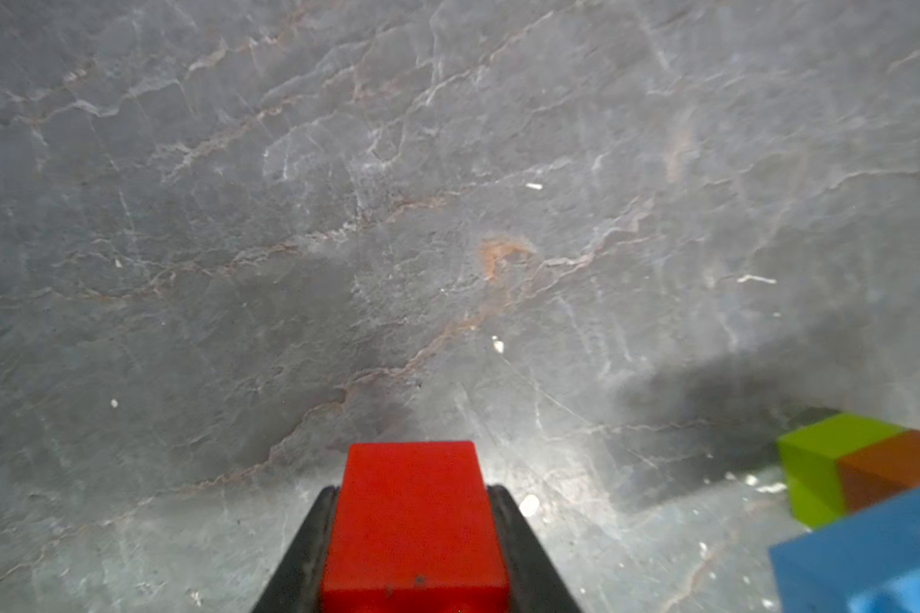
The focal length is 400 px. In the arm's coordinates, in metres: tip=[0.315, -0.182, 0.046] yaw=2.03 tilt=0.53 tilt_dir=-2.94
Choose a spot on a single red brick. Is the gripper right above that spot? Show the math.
Single red brick: at (411, 553)
Going straight down, the gripper lands at: (411, 520)
Offset right in the picture ≈ -0.004 m
Offset up in the picture ≈ 0.006 m, ignoring height (the point only appears below the landing spot because of the viewpoint)
Picture right, in the arm's axes = (cos(yaw), sin(yaw)) = (cos(2.03), sin(2.03)) = (-0.443, 0.896)
Picture up, in the arm's axes = (-sin(yaw), cos(yaw)) = (-0.896, -0.443)
Move = offset right × picture right + offset up × picture up = -0.004 × (-0.443, 0.896) + 0.006 × (-0.896, -0.443) = (-0.004, -0.006) m
New position = tip + move = (0.315, -0.182) + (-0.004, -0.006) = (0.311, -0.188) m
Length of the move = √((-0.004)² + (-0.006)²) = 0.007 m
Lined up (within 0.02 m)? 0.007 < 0.02, so yes
